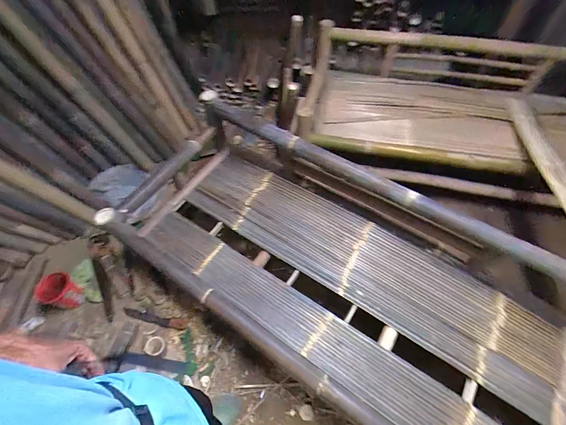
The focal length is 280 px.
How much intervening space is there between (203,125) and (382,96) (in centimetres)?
117.8

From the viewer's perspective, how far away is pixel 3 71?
1.150 m

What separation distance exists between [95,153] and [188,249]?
92.4 centimetres

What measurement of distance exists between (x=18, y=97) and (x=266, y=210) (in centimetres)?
121.7

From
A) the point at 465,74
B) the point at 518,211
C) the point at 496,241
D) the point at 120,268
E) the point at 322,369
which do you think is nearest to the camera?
the point at 322,369

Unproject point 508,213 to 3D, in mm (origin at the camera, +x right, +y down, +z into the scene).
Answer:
(1288, 8, 1598)

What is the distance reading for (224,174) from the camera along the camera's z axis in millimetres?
1317

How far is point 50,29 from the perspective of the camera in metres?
1.167

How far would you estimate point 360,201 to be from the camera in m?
1.172

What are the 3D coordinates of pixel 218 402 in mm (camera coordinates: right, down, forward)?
(-266, 778, 1148)

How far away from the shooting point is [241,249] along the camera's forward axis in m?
1.143

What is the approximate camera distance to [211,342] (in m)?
1.267

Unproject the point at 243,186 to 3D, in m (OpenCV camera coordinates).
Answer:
(-0.184, -0.121, 1.294)

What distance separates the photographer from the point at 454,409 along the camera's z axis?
85.0cm

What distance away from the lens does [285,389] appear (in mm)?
1164

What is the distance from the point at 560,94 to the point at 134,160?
247.0cm

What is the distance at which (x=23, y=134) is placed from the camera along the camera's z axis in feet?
4.250

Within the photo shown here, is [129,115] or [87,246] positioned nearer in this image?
[87,246]

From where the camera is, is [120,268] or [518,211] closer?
[120,268]

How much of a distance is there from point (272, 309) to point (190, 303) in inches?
20.22

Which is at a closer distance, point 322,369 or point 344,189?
point 322,369

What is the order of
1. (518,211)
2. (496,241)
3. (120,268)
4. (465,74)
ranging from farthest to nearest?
(465,74) > (518,211) > (120,268) > (496,241)

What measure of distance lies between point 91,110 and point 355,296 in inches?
63.41
